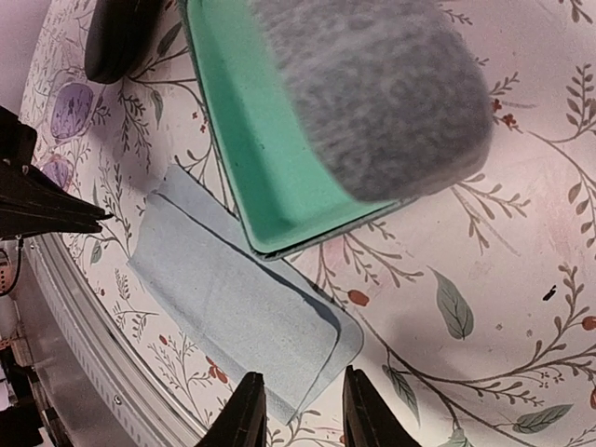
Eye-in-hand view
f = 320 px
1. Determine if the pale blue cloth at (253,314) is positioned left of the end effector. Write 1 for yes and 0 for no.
1
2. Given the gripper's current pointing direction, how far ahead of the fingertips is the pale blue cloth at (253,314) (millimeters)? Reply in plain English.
The forward offset of the pale blue cloth at (253,314) from the gripper's fingertips along the gripper's axis is 46 mm.
